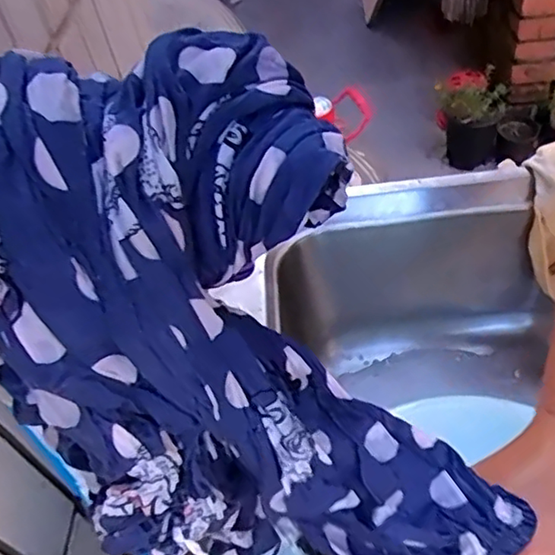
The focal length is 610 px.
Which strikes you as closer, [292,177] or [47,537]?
[292,177]

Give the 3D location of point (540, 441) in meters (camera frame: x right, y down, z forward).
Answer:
(0.148, 0.093, 0.323)

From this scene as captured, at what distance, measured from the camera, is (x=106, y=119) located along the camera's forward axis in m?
0.179

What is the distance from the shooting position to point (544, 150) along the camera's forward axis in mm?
541

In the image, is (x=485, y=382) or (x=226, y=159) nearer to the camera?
(x=226, y=159)

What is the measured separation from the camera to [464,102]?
1483mm

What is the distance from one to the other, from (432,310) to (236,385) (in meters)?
0.484

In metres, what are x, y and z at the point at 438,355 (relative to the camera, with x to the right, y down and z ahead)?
(0.179, 0.087, 0.653)

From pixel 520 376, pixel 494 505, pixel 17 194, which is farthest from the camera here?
pixel 520 376

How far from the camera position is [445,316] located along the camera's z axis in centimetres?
64.4

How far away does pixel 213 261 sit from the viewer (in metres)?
0.193

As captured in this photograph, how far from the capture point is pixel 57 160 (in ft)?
0.573

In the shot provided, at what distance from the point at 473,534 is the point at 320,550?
0.073m

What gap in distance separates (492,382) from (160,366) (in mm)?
534

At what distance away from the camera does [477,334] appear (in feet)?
2.115

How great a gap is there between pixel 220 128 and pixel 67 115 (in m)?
0.041

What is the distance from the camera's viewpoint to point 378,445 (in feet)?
0.811

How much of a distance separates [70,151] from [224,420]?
9.2 centimetres

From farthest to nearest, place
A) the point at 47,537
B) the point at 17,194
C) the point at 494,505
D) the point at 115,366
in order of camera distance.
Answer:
1. the point at 47,537
2. the point at 494,505
3. the point at 115,366
4. the point at 17,194

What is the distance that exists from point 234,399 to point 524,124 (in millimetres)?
1587

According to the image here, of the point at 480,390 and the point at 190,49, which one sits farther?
the point at 480,390

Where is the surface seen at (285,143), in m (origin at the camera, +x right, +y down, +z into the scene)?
(0.003, -0.039, 0.180)

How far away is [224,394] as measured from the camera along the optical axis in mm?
193
